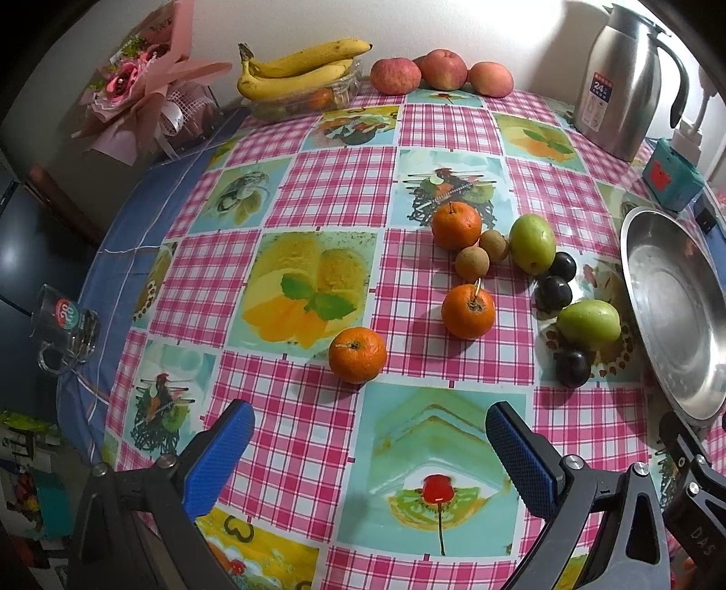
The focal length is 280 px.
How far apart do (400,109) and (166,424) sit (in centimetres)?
46.4

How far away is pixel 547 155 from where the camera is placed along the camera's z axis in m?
0.24

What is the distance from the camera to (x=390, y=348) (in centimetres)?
19.4

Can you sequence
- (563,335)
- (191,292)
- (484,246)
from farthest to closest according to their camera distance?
(191,292) > (484,246) > (563,335)

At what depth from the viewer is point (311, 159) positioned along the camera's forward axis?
28.6cm

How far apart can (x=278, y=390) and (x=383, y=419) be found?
0.260 feet

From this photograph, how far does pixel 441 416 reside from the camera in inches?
6.71

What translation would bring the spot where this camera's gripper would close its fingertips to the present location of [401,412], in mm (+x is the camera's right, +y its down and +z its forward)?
(22, 26, 45)

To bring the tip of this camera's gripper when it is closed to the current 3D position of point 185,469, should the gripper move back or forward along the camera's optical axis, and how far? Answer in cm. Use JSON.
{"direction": "back", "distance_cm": 7.1}

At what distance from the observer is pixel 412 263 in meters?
0.22

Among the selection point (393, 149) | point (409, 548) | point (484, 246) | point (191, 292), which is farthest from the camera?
point (393, 149)

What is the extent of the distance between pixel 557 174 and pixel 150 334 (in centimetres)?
49.0

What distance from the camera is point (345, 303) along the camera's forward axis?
212 millimetres

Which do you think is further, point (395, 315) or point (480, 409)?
point (395, 315)

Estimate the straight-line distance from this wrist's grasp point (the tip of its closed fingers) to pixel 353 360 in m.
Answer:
0.04

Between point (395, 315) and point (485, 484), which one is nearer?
point (485, 484)

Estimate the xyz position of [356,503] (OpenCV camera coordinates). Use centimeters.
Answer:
(-0.7, 11.7, 15.1)

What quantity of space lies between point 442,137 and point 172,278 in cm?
35.2

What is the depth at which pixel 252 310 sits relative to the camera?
0.22m

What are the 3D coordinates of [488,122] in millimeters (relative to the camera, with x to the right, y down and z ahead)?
(157, -259, 273)

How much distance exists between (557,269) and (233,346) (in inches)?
10.67

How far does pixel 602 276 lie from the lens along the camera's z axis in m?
0.18

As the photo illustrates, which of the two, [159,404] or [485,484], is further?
[159,404]

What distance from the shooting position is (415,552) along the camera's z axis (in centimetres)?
13.0

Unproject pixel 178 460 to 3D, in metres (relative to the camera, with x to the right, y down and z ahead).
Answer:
(-0.057, 0.042, 0.061)

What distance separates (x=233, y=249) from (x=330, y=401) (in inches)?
7.14

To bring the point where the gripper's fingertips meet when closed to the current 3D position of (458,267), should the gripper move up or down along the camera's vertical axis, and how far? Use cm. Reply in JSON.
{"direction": "up", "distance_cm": 7.2}
